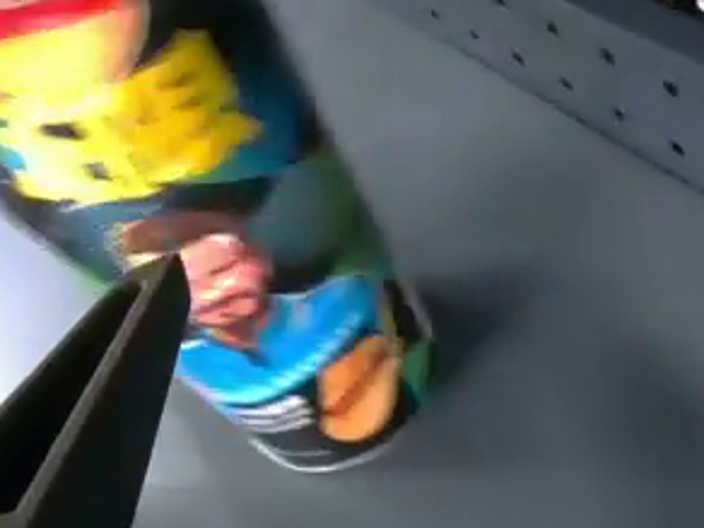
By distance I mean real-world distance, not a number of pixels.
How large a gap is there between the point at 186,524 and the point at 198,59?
0.501 feet

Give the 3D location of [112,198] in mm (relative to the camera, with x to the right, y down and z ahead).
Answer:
(-42, -11, 146)

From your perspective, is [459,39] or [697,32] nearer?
[697,32]

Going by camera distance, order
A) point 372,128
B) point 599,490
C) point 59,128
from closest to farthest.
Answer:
point 59,128 < point 599,490 < point 372,128

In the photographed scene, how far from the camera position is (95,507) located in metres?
0.090

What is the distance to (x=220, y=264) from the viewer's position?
162 millimetres

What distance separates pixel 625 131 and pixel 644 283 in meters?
0.056

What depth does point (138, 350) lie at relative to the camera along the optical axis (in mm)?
105

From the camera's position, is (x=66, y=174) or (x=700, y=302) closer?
(x=66, y=174)

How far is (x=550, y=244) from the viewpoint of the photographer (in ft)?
0.822

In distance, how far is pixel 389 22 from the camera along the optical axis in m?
0.345

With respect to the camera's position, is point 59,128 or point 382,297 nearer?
point 59,128

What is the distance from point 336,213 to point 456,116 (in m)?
0.135

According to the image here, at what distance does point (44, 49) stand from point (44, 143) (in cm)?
1.5

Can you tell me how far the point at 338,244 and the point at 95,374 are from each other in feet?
0.300

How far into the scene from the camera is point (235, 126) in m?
0.148

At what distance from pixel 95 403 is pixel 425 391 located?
151mm

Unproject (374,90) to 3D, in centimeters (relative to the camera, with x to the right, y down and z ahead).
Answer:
(1.0, -6.9, 32.1)

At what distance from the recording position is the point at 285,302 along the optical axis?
17.6 cm

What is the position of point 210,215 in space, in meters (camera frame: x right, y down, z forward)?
(-0.027, -0.009, 0.155)

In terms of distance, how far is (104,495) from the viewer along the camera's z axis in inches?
3.63

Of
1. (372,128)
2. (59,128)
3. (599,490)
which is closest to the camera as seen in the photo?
(59,128)

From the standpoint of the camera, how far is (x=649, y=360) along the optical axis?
21.5 cm
